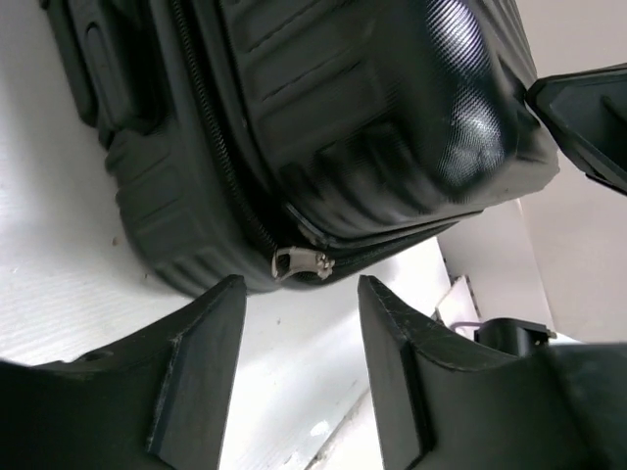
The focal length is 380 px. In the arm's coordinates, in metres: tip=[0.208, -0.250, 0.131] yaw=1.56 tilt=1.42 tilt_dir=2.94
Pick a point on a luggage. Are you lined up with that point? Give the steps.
Luggage: pixel (290, 141)
Spot straight below the gripper: (137, 327)
Error right in the image ~ -0.021 m, after correcting for the viewing angle (in raw pixels, the point is right of the landing spot)
Error up in the image ~ 0.050 m
Image right, in the arm's axes = (cos(yaw), sin(yaw)) = (cos(1.56), sin(1.56)) = (0.011, 1.000)
Image up, in the arm's axes = (-sin(yaw), cos(yaw)) = (-1.000, 0.011)
Move = error right * image right + error up * image up = -0.021 * (0.011, 1.000) + 0.050 * (-1.000, 0.011) = (-0.050, -0.020) m
Target = tip + move = (0.208, -0.250) + (-0.050, -0.020) = (0.158, -0.270) m
Distance to move = sqrt((-0.050)**2 + (-0.020)**2) = 0.054 m
Lined up (within 0.02 m)? 0.054 >= 0.02, so no
